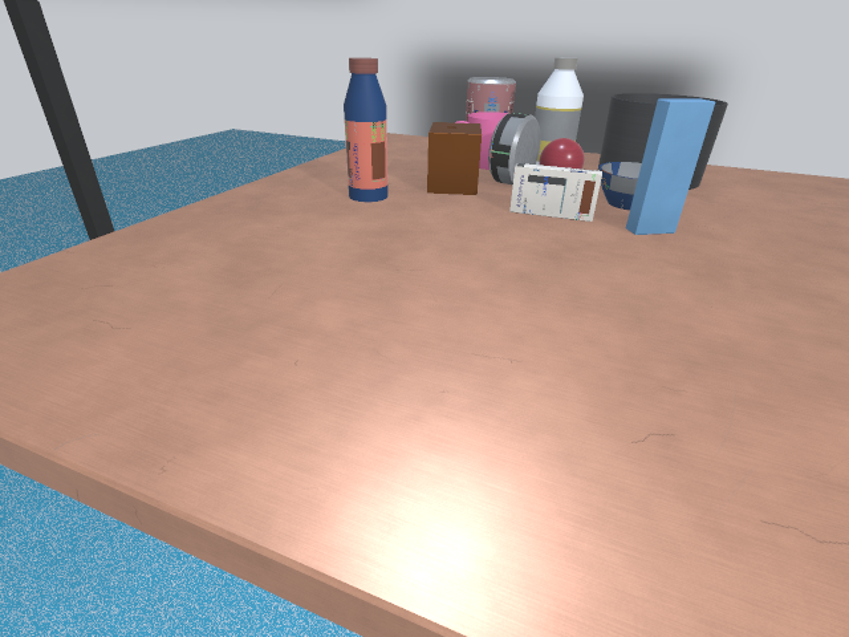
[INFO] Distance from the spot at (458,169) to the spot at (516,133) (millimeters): 81
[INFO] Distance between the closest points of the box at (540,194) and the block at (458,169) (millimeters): 60
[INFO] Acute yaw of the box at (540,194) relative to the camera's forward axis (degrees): 73
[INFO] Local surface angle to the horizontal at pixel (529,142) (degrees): 90
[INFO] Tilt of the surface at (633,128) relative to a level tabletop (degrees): 89
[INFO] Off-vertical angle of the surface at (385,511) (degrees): 90
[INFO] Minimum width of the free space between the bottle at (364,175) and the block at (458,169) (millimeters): 49
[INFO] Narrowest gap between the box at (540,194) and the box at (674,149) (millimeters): 34
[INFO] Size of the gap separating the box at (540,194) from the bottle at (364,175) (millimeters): 145
